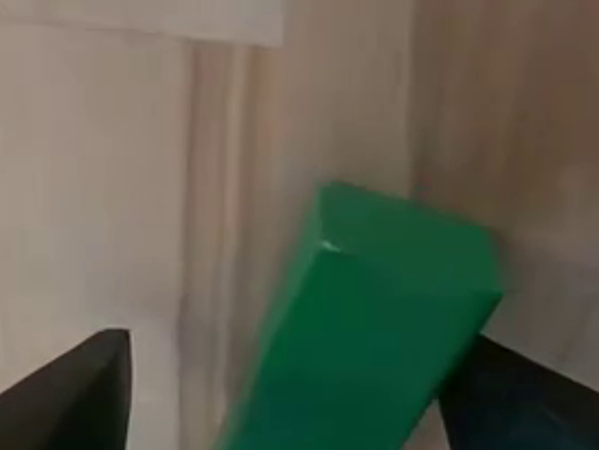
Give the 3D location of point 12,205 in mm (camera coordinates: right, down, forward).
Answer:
(-41, -3, 97)

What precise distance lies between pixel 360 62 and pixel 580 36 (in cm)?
2.3

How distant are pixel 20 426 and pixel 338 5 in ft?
0.183

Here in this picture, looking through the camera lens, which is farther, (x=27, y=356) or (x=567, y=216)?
(x=27, y=356)

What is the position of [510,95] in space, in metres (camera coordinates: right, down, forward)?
(0.024, -0.015, 0.084)

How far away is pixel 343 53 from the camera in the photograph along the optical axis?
3.23 inches

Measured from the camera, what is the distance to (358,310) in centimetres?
8.1

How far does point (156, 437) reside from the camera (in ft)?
0.412

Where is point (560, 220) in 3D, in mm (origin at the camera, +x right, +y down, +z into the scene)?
(33, -1, 94)

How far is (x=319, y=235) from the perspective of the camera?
0.260ft

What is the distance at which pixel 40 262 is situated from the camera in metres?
0.103

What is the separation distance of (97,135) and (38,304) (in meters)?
0.033

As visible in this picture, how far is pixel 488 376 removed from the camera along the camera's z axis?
0.304 feet

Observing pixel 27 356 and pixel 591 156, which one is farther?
pixel 27 356

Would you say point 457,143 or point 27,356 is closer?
point 457,143

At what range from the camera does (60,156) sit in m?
0.092

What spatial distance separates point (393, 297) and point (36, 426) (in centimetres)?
4.0

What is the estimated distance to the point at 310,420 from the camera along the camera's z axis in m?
0.092

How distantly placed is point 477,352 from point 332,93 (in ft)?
0.135

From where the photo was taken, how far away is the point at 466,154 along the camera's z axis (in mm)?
89
